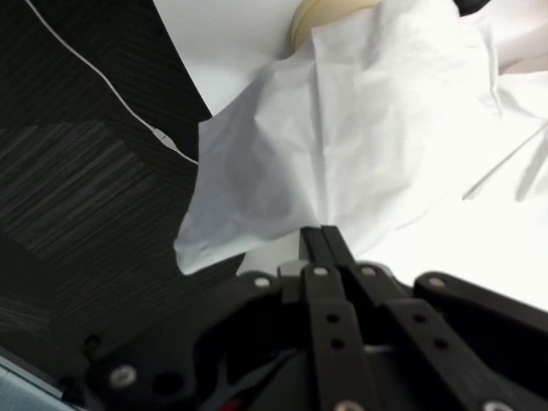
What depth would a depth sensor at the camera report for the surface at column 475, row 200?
531 mm
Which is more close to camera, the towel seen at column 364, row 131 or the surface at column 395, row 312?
The surface at column 395, row 312
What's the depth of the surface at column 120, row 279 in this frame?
1611 mm
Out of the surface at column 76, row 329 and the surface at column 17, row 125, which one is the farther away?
The surface at column 76, row 329
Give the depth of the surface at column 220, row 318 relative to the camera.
103 mm
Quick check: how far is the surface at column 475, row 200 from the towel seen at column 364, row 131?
415 mm
